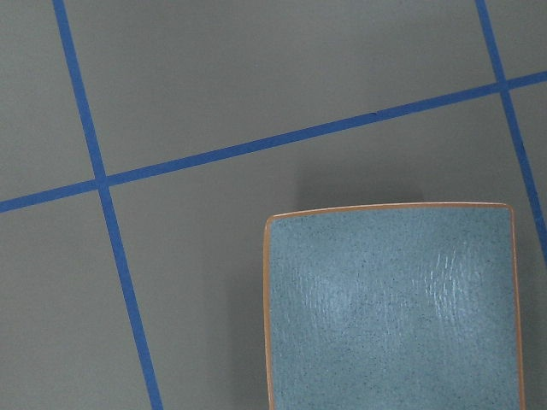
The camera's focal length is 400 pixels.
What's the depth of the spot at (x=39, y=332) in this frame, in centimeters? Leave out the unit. 36.8
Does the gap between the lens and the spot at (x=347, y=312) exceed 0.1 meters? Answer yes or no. yes
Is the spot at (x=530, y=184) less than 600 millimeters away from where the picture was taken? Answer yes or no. yes
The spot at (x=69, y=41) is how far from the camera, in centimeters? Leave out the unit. 37.7
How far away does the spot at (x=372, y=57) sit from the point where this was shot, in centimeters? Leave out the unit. 39.2
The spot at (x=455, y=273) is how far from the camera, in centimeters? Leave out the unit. 33.3
